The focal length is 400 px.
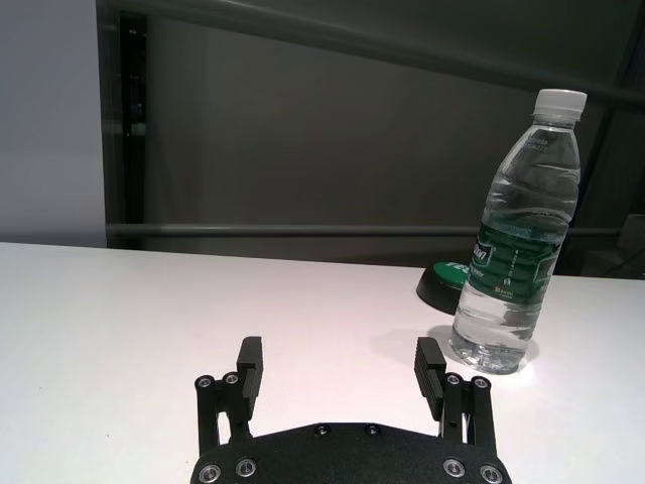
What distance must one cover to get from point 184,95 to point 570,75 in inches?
41.34

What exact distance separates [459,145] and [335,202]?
368 mm

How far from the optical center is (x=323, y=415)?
24.8cm

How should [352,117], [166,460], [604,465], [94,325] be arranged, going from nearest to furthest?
[166,460] < [604,465] < [94,325] < [352,117]

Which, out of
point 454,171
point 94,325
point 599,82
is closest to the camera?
point 94,325

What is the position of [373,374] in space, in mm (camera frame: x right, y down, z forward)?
(41, 100, 296)

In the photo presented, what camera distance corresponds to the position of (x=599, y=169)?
4.291 feet

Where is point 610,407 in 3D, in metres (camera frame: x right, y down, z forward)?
(0.220, 0.126, 0.296)

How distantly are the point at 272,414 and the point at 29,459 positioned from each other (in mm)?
124

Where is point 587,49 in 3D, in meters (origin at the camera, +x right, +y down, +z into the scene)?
(0.753, -0.538, 1.098)

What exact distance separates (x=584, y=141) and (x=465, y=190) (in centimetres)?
50.1

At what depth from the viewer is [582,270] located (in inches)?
41.97

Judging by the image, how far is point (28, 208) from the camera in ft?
1.378

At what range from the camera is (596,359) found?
1.189ft

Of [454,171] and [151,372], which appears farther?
[454,171]

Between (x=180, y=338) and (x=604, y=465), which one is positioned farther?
(x=180, y=338)

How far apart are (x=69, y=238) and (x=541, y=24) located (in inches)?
46.11

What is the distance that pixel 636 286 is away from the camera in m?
0.574

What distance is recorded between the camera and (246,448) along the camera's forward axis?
0.100m

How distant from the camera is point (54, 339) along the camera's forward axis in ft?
0.919

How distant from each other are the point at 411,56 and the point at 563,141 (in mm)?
481

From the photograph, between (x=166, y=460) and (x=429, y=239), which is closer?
(x=166, y=460)

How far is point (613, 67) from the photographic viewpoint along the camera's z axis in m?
1.160
